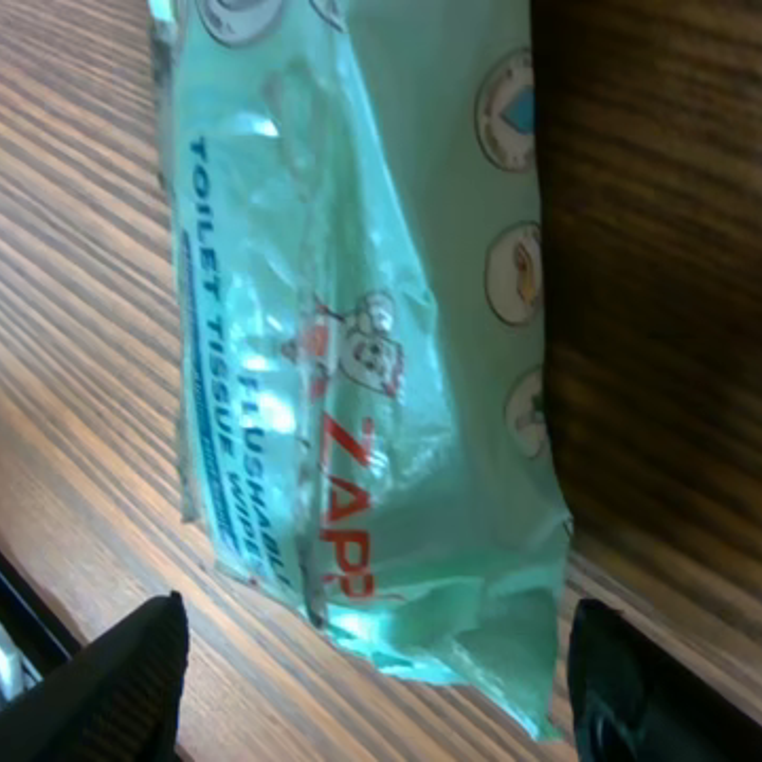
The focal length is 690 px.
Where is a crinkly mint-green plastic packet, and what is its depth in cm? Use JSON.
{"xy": [375, 496], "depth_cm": 7.8}
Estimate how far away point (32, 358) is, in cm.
21.4
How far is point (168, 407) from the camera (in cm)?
17.0
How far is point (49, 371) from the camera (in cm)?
20.9
